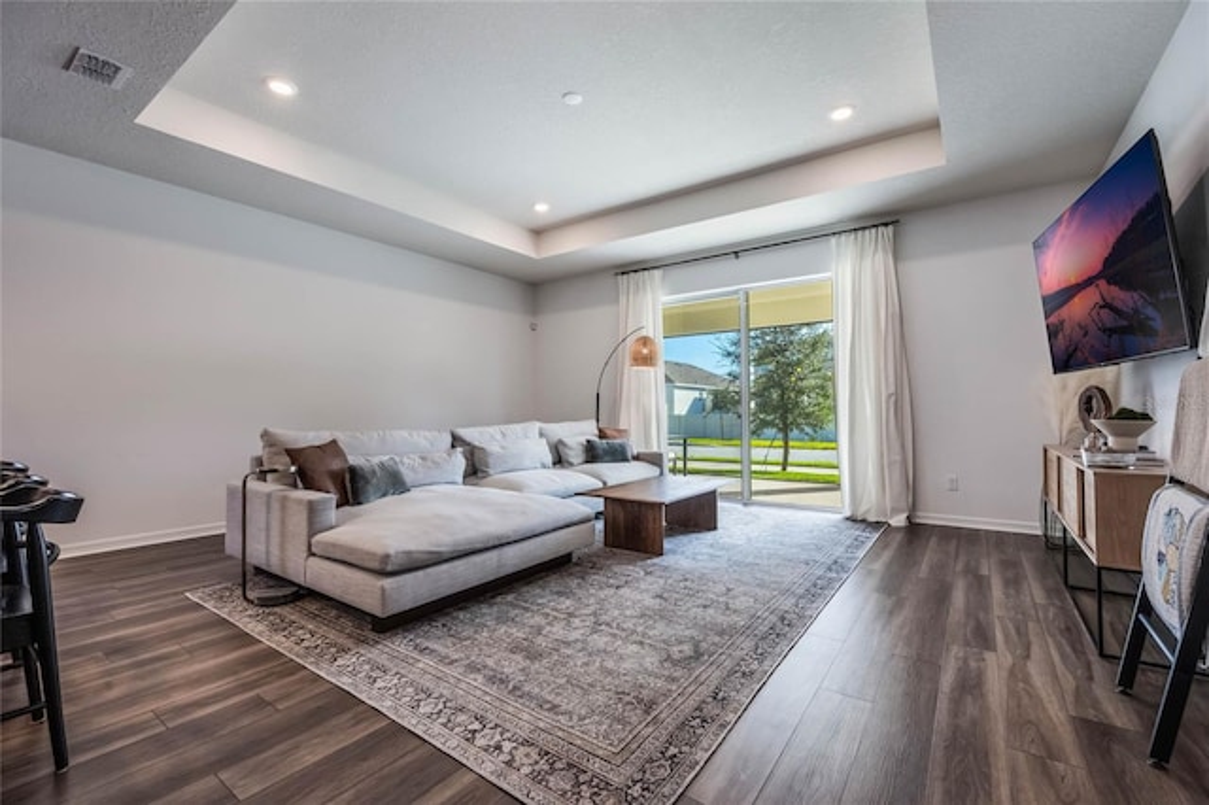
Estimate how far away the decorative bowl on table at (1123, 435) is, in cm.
239.8
